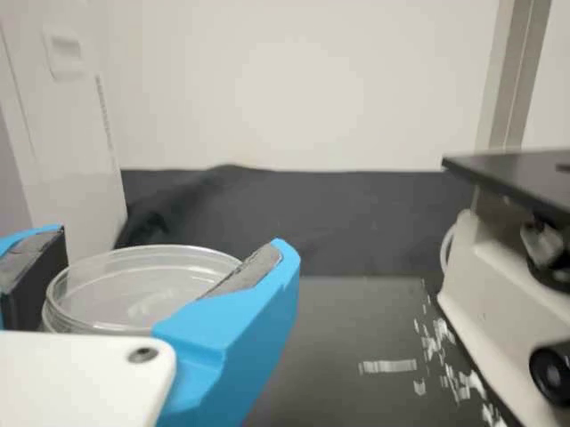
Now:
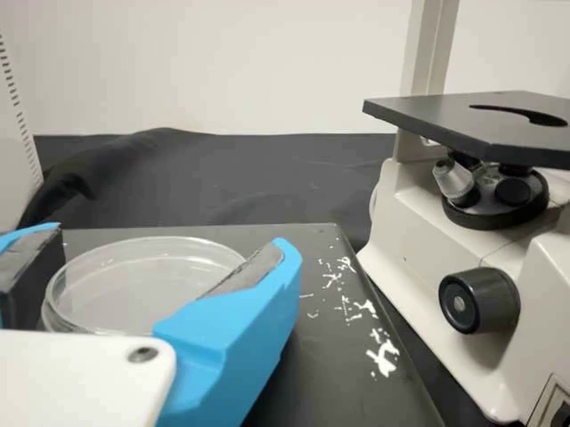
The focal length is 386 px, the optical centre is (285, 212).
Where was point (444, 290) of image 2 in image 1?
[536, 359]
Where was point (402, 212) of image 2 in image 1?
[481, 268]
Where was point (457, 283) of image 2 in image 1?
[552, 354]
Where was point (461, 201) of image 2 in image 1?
[550, 264]
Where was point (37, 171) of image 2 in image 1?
[123, 206]
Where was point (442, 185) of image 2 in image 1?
[531, 250]
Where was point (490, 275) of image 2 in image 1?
out of view
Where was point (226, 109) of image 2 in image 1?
[287, 148]
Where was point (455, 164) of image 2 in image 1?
[545, 226]
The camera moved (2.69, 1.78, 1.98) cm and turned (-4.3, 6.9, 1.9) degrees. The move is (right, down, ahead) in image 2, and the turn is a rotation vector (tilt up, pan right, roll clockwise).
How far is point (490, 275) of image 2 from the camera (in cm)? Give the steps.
Match in image 1: out of view, so can't triangulate
Depth by eye ≈ 24.8 cm
